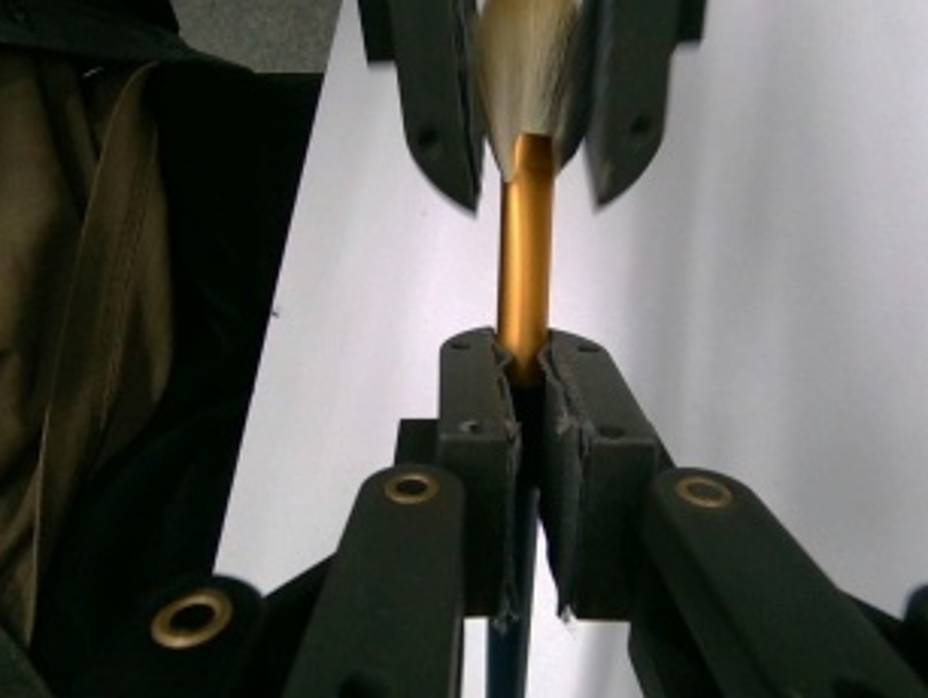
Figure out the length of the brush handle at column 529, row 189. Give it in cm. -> 3.6
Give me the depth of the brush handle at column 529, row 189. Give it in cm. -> 9.4
